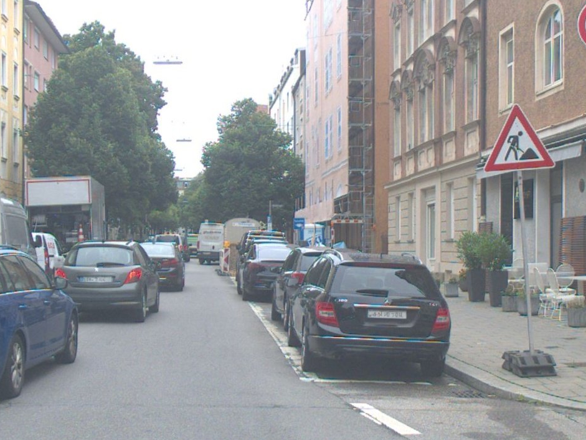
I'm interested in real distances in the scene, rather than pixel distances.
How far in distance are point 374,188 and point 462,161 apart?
1667cm

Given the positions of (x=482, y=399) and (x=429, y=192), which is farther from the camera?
(x=429, y=192)

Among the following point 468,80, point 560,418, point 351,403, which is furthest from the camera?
point 468,80

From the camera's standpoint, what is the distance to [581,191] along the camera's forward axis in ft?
71.9

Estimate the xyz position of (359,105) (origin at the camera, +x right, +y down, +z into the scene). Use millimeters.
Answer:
(3476, -5666, 52718)

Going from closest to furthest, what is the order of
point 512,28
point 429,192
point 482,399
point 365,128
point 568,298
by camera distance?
point 482,399 < point 568,298 < point 512,28 < point 429,192 < point 365,128

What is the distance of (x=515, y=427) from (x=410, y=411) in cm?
107

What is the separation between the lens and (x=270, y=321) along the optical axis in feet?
64.6

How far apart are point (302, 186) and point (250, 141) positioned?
5393mm

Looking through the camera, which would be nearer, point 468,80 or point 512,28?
point 512,28

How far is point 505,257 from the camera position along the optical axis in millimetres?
22601

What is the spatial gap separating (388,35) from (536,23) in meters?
23.2

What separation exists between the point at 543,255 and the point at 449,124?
10.1 metres

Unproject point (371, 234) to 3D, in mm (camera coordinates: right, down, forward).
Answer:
(3803, 659, 49028)

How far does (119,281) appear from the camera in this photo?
713 inches

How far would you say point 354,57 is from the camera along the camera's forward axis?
5238 cm

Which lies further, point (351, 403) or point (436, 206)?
point (436, 206)

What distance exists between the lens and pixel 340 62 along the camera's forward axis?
4964cm

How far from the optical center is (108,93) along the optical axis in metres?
57.6

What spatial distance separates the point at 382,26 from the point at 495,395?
38076 millimetres

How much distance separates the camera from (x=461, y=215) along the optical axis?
31748 mm

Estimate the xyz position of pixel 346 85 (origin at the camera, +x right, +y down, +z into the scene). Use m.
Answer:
(2.51, -6.05, 47.68)

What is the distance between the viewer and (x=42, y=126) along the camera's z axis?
57.0m
